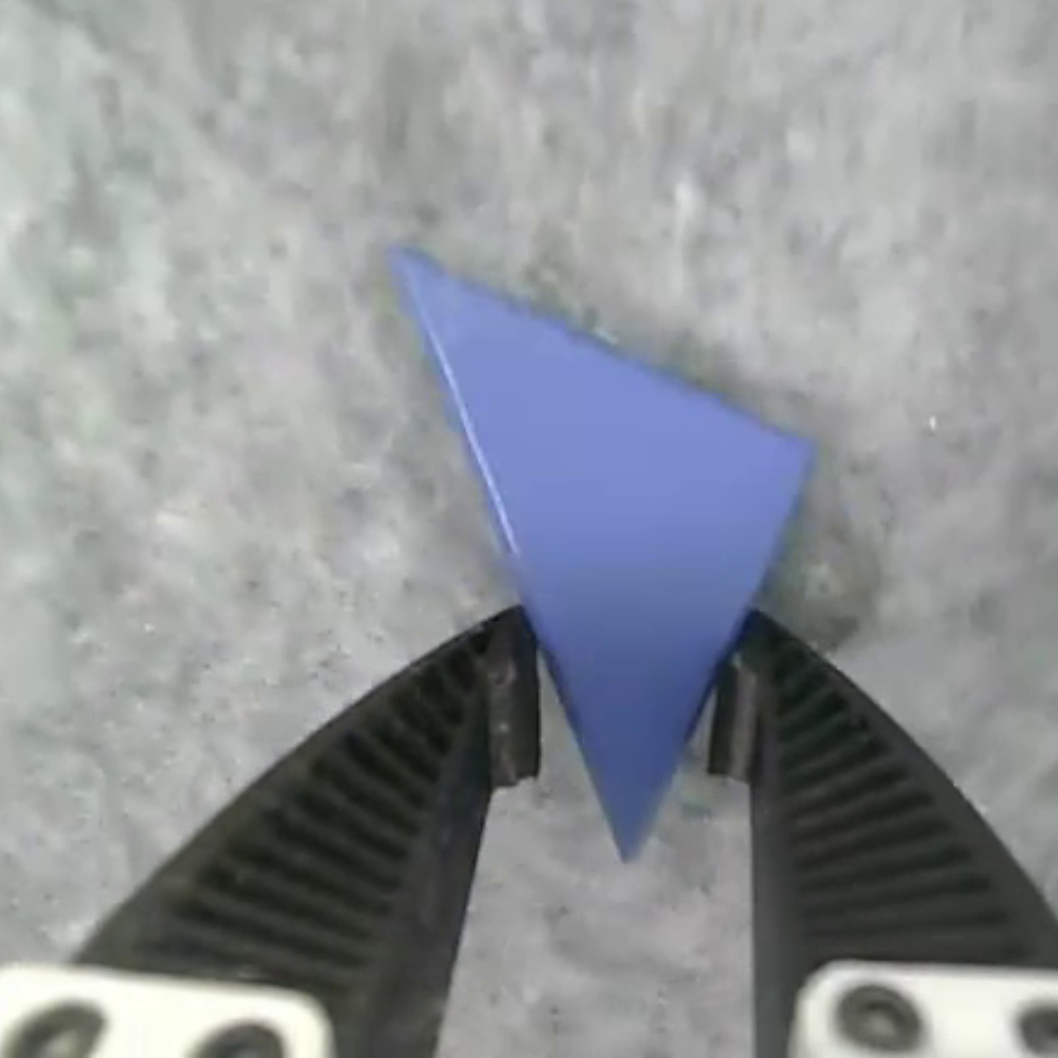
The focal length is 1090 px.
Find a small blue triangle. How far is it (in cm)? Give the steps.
Position in the image: (639, 493)
Opposite edges: (509, 555), (803, 441)
Size in the image = √((803 - 509)² + (555 - 441)²) = 315 px
Physical size ≈ 3.3 cm
Depth = focal length × physical size / size in the image = 1090 × 3.3 / 315 = 11.4 cm
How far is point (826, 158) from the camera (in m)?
0.114
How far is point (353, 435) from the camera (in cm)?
11.8
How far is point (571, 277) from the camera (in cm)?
11.5
